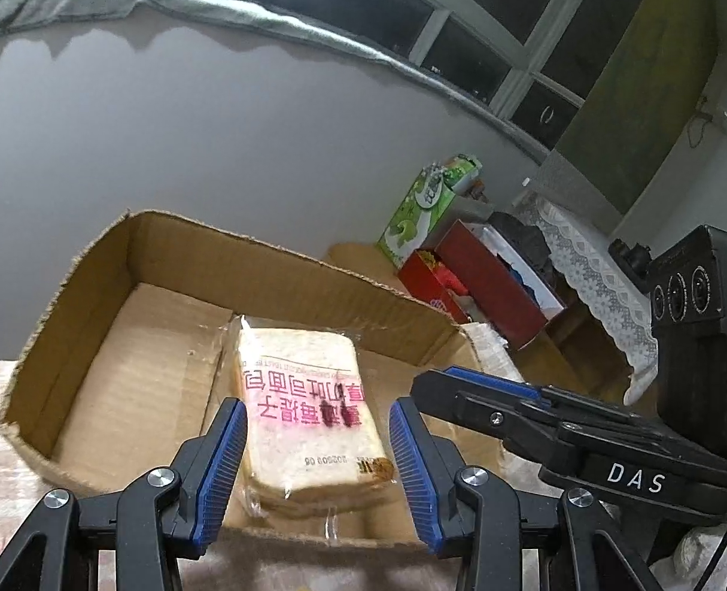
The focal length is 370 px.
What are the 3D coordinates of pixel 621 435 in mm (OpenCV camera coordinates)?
(77, 39, 83)

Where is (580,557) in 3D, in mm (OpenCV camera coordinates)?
(45, 50, 50)

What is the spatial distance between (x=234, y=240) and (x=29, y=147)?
0.433m

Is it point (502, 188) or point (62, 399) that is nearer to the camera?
point (62, 399)

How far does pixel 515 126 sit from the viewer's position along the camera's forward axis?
1.825 metres

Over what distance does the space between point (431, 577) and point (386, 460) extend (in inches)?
3.83

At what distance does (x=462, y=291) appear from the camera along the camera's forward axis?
817 millimetres

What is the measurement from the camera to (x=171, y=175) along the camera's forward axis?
0.511 m

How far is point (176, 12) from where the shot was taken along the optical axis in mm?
329

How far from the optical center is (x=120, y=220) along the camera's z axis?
18.3 cm

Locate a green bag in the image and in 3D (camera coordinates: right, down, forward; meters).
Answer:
[417, 207], at (0.129, -0.205, 0.841)

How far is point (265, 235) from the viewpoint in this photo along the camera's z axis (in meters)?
0.722

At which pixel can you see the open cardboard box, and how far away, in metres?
[100,333], 0.182 metres

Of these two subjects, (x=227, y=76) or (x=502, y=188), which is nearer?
(x=227, y=76)

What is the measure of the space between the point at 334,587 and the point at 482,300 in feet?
2.342

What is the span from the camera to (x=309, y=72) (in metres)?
0.508

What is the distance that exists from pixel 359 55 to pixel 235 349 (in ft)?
1.775

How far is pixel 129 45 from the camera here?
328mm

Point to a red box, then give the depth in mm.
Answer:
(483, 279), 785 mm
